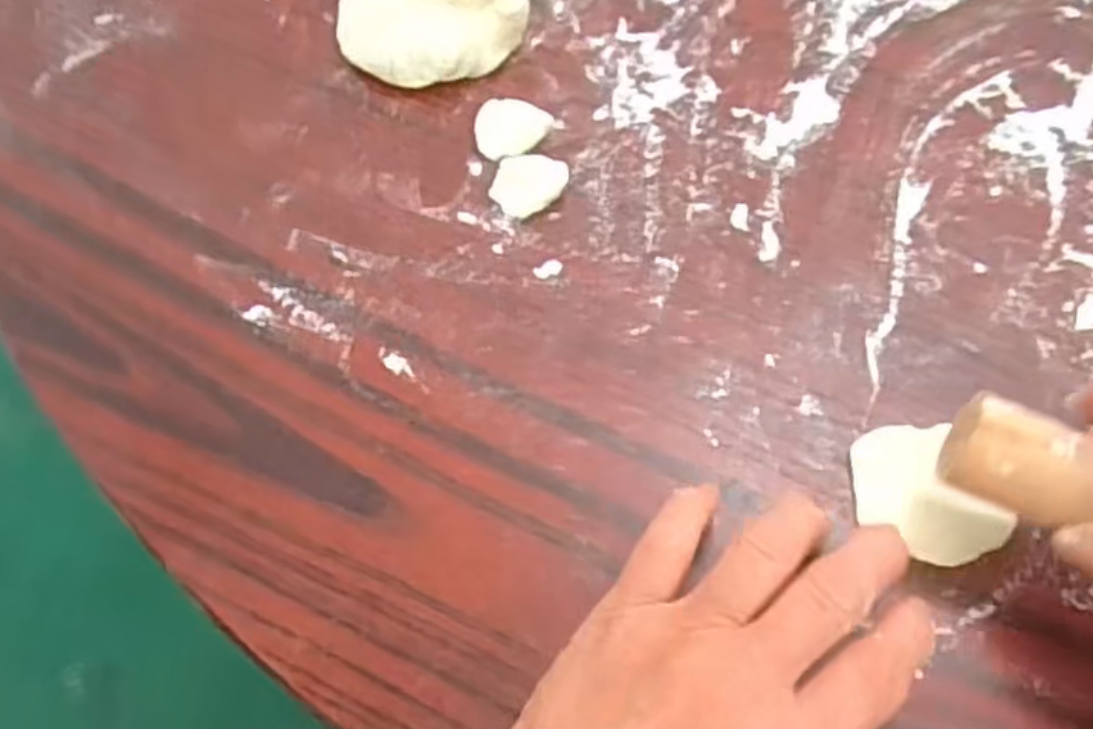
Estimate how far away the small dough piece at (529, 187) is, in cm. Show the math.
Endpoints: (489, 186), (567, 186)
True size ≈ 2.9 cm
Apparent size = 567 − 489 = 78 px
Focal length ≈ 930 px
Depth = focal length × true size ÷ apparent size = 930 × 2.9 ÷ 78 = 34.6 cm
